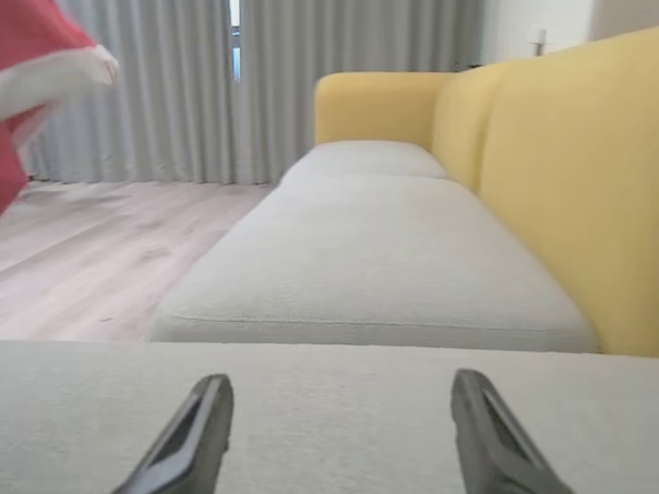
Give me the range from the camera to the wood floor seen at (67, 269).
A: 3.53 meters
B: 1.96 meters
B
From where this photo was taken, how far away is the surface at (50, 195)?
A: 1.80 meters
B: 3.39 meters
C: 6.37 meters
B
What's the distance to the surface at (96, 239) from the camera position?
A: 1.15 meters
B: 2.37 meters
B
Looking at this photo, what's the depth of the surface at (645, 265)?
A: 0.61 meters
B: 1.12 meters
A
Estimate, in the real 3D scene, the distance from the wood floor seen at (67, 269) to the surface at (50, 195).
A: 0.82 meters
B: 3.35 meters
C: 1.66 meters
C
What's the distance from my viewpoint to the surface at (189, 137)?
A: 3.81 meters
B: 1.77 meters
A
